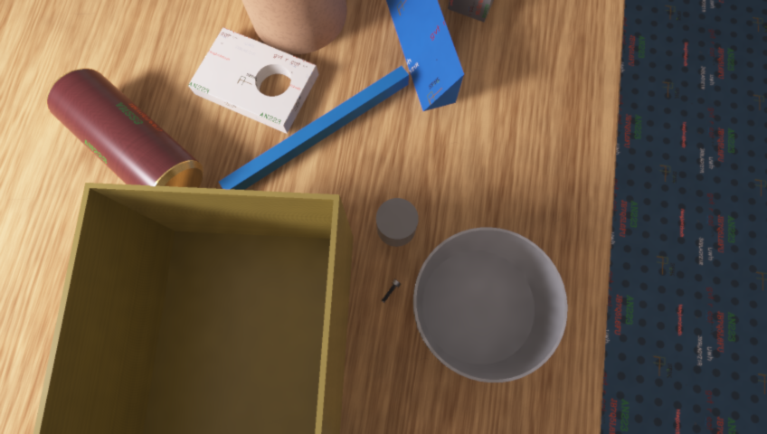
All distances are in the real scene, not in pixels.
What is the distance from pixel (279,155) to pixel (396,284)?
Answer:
0.148 m
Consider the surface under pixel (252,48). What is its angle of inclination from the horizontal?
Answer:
0 deg
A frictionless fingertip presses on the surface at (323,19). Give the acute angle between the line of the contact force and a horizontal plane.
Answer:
0 deg
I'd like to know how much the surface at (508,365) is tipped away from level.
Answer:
75 deg
